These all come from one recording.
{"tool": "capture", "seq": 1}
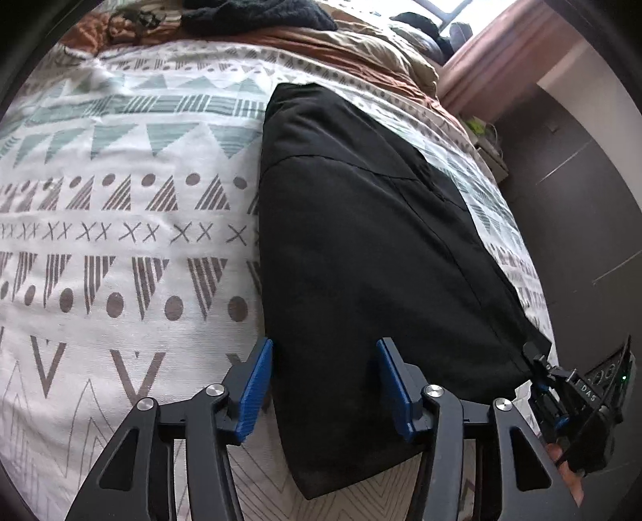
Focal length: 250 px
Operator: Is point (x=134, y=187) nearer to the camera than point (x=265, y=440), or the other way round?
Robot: Pretty sure it's point (x=265, y=440).
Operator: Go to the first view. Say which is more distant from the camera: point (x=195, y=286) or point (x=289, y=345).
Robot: Point (x=195, y=286), it's more distant.
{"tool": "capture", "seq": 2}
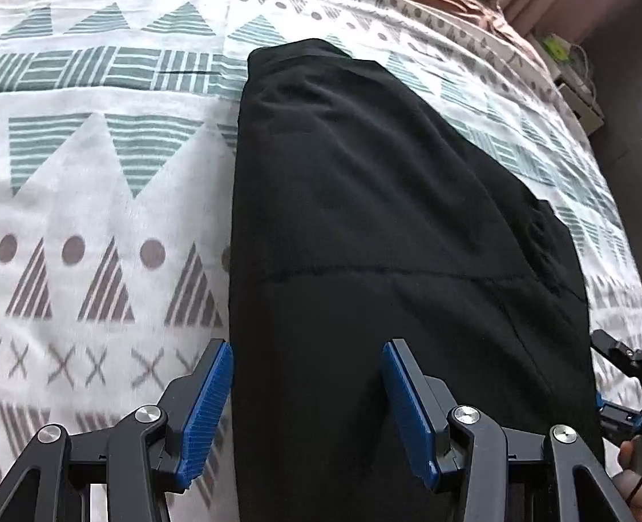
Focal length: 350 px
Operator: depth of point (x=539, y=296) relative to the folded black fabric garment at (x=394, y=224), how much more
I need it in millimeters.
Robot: Around 24 mm, I think.
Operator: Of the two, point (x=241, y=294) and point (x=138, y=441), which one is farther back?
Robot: Probably point (x=241, y=294).
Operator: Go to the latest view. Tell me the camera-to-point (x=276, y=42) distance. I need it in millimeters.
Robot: 276 mm or so.
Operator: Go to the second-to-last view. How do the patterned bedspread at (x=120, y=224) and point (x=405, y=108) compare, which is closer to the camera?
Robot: The closer one is the patterned bedspread at (x=120, y=224).
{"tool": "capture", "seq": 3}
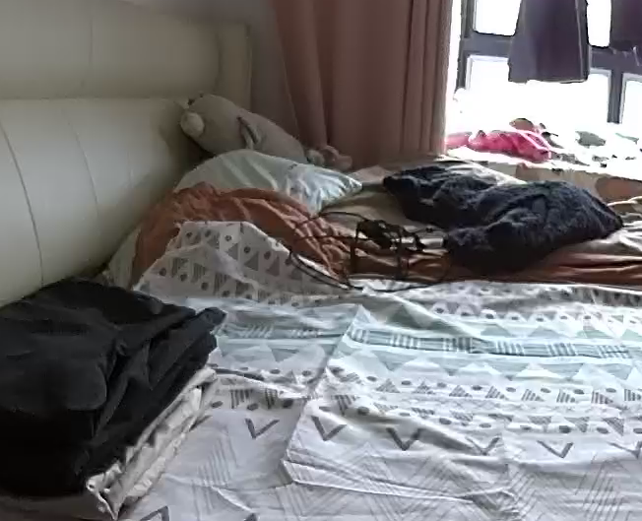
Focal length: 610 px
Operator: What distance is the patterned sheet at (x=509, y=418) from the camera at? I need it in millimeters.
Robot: Around 621 mm.
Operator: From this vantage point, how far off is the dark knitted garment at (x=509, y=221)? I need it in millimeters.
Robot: The dark knitted garment at (x=509, y=221) sits about 1213 mm away.
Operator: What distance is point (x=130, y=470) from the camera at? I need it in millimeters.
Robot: Approximately 470 mm.
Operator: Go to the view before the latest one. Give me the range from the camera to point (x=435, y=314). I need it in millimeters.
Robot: 145 mm.
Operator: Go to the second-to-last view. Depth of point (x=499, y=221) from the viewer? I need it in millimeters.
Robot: It's about 191 mm away.
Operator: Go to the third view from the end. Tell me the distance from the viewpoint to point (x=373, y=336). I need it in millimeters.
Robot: About 130 mm from the camera.
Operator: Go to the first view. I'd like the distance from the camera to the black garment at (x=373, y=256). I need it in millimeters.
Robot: It's about 147 mm away.
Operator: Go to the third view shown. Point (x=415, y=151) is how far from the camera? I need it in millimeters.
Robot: I'd say 1937 mm.
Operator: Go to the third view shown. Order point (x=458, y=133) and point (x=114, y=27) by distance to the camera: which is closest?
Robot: It looks like point (x=114, y=27) is nearer.
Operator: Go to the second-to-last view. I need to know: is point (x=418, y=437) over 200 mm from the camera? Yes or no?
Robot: no
